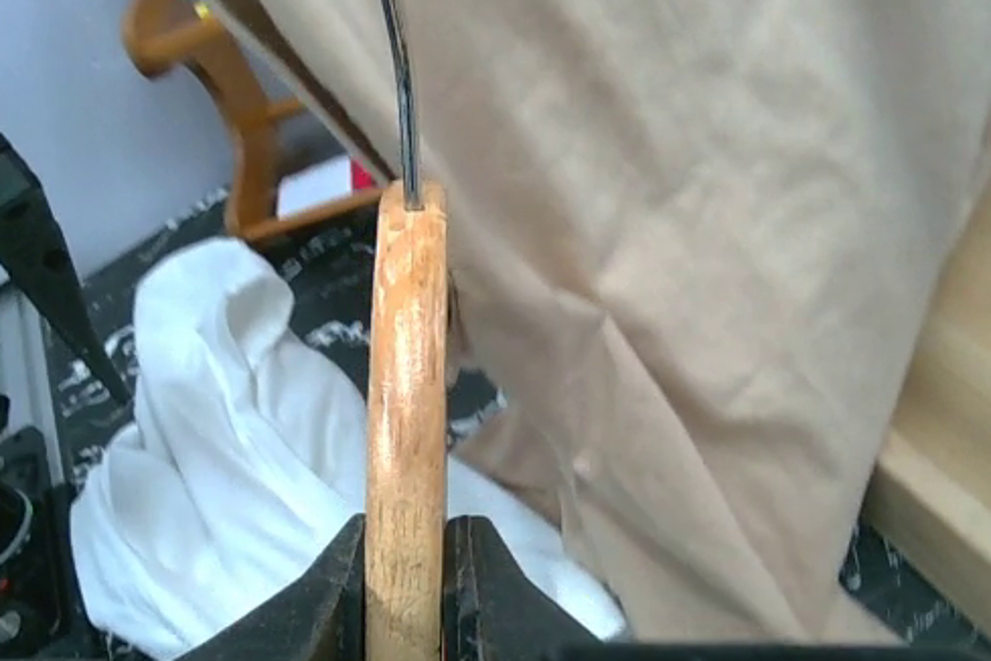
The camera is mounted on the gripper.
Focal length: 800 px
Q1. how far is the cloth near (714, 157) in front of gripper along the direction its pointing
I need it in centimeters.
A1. ~15.9 centimeters

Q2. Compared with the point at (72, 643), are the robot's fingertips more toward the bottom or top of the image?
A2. top

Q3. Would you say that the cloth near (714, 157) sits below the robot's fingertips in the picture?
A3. no

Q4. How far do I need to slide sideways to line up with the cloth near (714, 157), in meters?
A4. right by 0.096 meters

